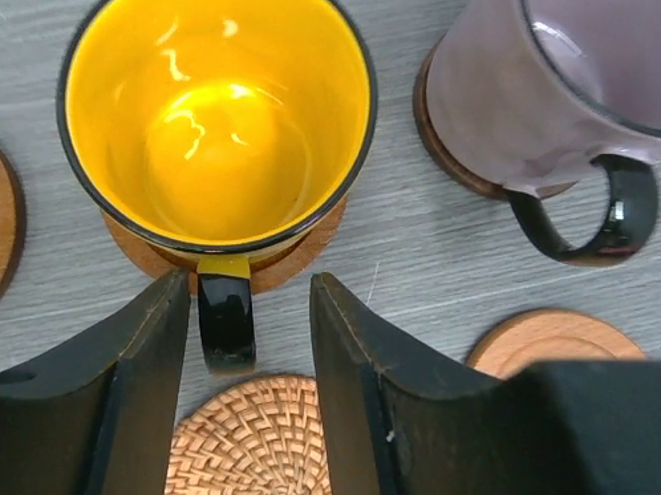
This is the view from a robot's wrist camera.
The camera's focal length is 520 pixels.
**Along the gripper's forward direction, how far do the fingertips have left to the speckled grey mug?**
Approximately 0.041 m.

**The speckled grey mug is on the left or the right of the end effector?**
Right.

**Give me the depth of the bare woven coaster at (250, 459).**
Approximately 0.211 m.

